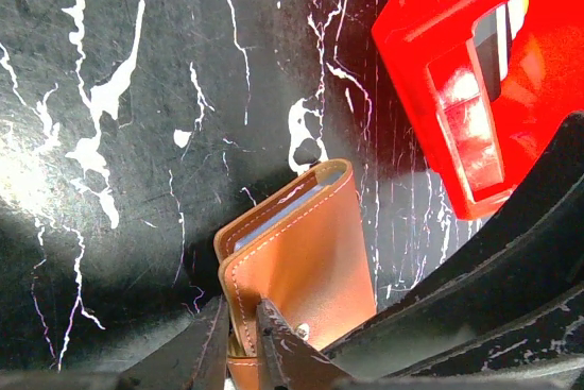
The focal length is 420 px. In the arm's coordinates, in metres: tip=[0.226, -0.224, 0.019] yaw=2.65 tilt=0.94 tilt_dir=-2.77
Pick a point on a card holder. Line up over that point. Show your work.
Card holder: at (294, 253)
Where the gripper would land: (240, 308)
Gap right in the picture ~ 0.018 m
Gap up in the picture ~ 0.019 m
Picture right, in the arm's axes = (cos(yaw), sin(yaw)) = (cos(2.65), sin(2.65)) = (-0.882, 0.472)
Picture up, in the arm's axes = (-sin(yaw), cos(yaw)) = (-0.472, -0.882)
Move = gap right * picture right + gap up * picture up = 0.018 * (-0.882, 0.472) + 0.019 * (-0.472, -0.882) = (-0.025, -0.008) m
New position = tip + move = (0.226, -0.224) + (-0.025, -0.008) = (0.201, -0.232) m
Distance to move = sqrt((-0.025)**2 + (-0.008)**2) = 0.026 m
Lined up already (within 0.02 m)? 0.026 >= 0.02, so no
